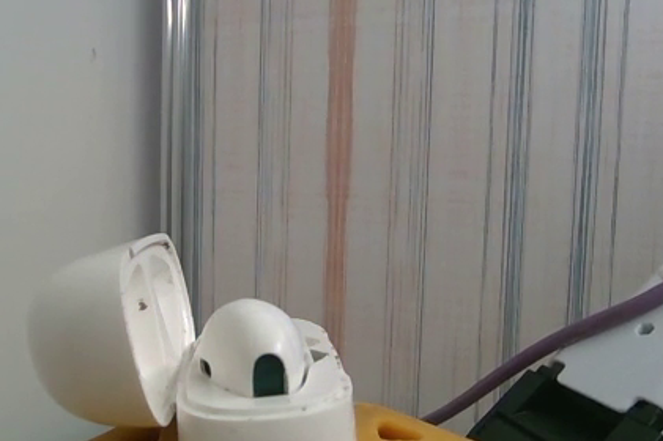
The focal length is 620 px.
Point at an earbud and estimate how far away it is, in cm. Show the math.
Location: (251, 352)
Edge pixels: (235, 392), (277, 308)
Apparent size = sqrt((277 - 235)^2 + (392 - 308)^2) = 94 px
Real size ≈ 1.1 cm
Depth = focal length * real size / apparent size = 620 * 1.1 / 94 = 7.3 cm
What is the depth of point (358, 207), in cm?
83.0
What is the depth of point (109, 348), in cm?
7.0
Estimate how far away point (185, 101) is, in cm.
92.9
